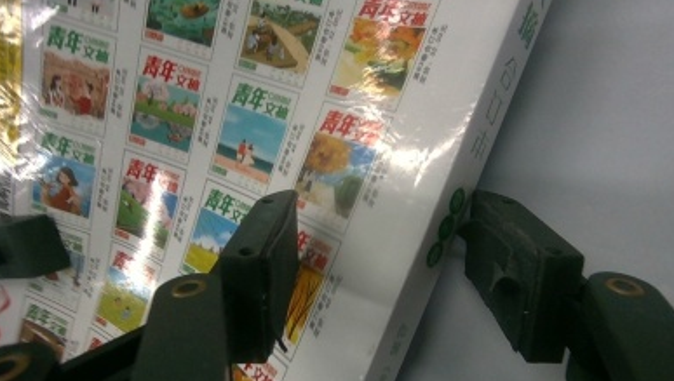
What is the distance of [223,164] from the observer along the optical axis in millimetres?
123

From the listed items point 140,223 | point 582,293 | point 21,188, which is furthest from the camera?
point 21,188

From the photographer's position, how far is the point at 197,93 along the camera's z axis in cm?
12.6

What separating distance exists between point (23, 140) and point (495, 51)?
0.184 metres

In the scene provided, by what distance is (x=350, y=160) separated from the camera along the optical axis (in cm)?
9.8

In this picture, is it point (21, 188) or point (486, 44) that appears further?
point (21, 188)

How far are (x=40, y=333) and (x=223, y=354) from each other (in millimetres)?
163

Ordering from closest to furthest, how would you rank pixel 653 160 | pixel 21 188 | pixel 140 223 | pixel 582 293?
pixel 582 293 < pixel 653 160 < pixel 140 223 < pixel 21 188

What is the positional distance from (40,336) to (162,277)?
0.077 metres

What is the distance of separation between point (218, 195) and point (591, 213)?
0.108 m

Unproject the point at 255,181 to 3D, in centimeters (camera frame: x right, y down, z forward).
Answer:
(-2.5, -0.3, 11.7)

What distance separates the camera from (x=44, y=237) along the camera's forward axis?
0.142 metres

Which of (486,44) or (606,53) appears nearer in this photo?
(486,44)

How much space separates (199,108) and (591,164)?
11.8cm

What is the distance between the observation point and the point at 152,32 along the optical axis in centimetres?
13.2

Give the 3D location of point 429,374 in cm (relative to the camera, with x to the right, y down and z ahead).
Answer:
(2.8, 5.5, 11.2)

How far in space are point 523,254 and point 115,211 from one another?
141mm

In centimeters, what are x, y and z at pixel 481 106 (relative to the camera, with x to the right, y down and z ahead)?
(3.3, -1.9, 8.4)

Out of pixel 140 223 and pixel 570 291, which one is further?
pixel 140 223

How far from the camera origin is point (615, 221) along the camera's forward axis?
9.1 centimetres

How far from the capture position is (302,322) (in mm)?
100

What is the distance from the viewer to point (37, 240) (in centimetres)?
13.8

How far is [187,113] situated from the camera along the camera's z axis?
12.8cm
